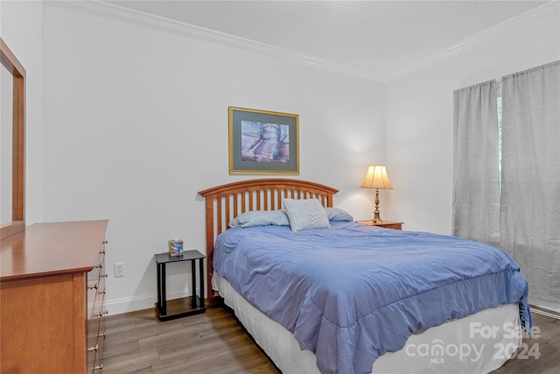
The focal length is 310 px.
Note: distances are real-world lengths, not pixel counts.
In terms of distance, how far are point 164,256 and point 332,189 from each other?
6.99 ft

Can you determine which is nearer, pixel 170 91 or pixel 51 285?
pixel 51 285

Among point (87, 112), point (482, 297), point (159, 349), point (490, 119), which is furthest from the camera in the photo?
point (490, 119)

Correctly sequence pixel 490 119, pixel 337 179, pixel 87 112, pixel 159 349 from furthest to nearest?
pixel 337 179 → pixel 490 119 → pixel 87 112 → pixel 159 349

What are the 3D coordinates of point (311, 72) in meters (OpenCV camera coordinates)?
(0.39, -1.43, 3.85)

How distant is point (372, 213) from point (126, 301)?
3180mm

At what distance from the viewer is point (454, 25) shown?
3.07 m

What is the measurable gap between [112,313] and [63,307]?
2010mm

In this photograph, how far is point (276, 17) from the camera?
114 inches

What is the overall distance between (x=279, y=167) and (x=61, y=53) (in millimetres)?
2260

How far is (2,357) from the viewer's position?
0.92 m

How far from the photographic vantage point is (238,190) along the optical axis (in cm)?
326

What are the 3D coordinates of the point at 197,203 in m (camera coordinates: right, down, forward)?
(-0.83, 0.17, 3.08)

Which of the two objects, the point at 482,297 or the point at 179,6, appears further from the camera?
the point at 179,6

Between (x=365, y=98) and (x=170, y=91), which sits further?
(x=365, y=98)

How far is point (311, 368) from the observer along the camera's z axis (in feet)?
4.82

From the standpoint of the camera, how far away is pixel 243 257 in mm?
2307

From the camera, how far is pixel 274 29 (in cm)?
313

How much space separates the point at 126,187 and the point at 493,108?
3635mm

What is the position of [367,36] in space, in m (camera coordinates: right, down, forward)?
(0.93, -1.61, 3.29)

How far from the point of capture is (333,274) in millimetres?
1441

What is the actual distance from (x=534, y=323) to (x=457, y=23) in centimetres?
277

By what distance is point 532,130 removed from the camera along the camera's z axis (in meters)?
2.78
